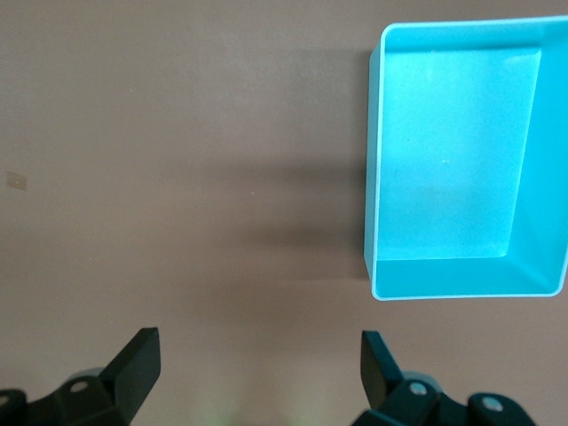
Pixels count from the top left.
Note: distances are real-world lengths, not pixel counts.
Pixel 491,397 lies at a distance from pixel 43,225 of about 24 inches.
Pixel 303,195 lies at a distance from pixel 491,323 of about 15 inches.
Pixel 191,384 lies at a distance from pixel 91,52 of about 22 inches.
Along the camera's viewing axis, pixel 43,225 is 21 inches out.
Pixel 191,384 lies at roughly 24 inches from the camera.
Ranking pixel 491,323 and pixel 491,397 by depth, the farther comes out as pixel 491,323.
